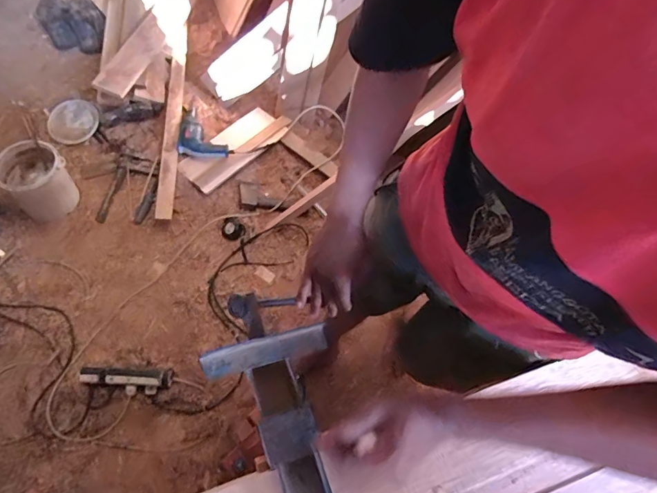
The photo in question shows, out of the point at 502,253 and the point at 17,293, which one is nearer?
the point at 502,253

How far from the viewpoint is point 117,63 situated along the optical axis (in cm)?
160.6

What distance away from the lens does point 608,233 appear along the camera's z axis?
243mm

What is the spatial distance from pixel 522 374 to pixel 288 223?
1016mm

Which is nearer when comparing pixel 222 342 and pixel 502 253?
pixel 502 253

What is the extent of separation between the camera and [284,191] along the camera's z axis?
5.224ft

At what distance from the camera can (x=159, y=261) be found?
55.59 inches

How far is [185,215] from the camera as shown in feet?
4.89

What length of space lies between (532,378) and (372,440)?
299 millimetres

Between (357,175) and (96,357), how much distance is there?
110.3cm

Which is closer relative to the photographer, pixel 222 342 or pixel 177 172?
pixel 222 342

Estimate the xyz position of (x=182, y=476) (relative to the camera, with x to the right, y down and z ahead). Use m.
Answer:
(-0.420, 0.656, 1.186)

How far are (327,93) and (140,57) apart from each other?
2.518 feet

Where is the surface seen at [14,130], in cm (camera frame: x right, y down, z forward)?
(-128.9, -47.7, 163.9)

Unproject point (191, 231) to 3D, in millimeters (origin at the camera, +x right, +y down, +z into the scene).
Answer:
(-486, -52, 1468)

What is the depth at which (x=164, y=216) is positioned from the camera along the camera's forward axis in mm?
1469

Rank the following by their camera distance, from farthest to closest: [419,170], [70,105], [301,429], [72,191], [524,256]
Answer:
[70,105]
[72,191]
[419,170]
[301,429]
[524,256]

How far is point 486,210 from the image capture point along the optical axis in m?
0.40

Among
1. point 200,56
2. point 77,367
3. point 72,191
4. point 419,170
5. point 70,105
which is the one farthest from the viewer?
point 200,56

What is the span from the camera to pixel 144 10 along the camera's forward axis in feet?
6.01

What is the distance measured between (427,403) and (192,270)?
1126mm

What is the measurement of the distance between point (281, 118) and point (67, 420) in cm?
128.5

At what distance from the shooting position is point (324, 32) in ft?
4.94
